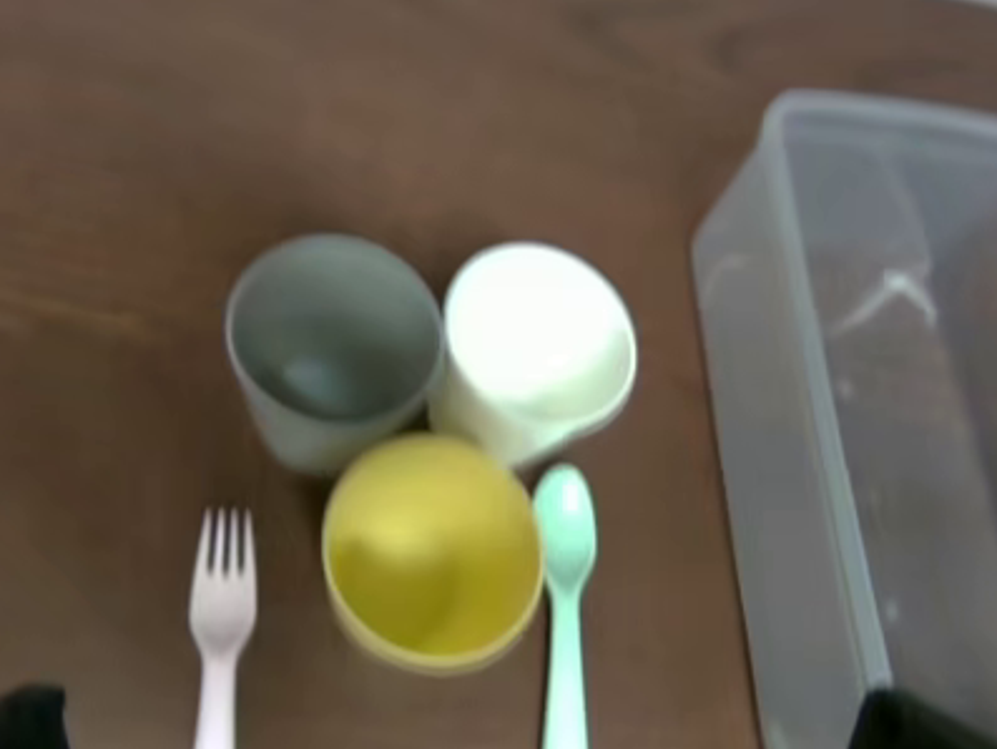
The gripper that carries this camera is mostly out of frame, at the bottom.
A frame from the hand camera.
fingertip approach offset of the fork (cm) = 21.0
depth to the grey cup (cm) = 34.2
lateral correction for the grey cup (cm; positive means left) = 4.8
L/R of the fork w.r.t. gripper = left
